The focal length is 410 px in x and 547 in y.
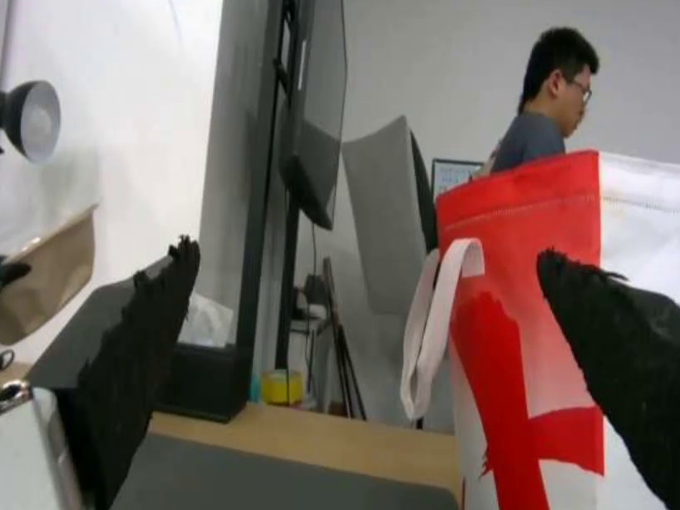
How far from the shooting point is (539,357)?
9.66 inches

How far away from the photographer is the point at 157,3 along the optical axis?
0.928 meters

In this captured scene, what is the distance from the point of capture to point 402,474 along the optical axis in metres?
0.613

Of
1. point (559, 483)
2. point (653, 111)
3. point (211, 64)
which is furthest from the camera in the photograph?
point (653, 111)

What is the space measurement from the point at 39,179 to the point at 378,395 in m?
2.496

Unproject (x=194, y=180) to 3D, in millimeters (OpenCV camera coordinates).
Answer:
(-330, -125, 911)

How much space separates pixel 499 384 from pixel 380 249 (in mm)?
1812

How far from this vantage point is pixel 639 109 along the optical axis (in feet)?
9.258

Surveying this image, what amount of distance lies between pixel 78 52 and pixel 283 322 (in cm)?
89.9

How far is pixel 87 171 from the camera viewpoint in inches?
36.80

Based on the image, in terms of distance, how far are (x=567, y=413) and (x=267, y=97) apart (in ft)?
3.058

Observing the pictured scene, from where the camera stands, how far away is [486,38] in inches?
118.93

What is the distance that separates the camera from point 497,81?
298.7 cm

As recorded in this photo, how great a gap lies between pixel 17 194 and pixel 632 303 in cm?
121.2

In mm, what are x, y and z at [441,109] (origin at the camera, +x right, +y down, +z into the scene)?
(751, -814, 3036)

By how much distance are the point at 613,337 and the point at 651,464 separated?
2.1 centimetres

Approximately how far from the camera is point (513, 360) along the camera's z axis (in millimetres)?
258

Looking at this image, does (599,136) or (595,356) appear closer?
(595,356)

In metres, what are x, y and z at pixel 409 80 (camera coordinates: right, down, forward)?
(0.524, -0.995, 3.086)

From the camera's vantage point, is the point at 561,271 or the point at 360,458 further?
the point at 360,458

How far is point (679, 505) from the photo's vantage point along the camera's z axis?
0.265 feet

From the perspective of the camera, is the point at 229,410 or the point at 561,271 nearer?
the point at 561,271

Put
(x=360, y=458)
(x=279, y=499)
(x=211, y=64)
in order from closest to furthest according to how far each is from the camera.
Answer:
(x=279, y=499) < (x=360, y=458) < (x=211, y=64)
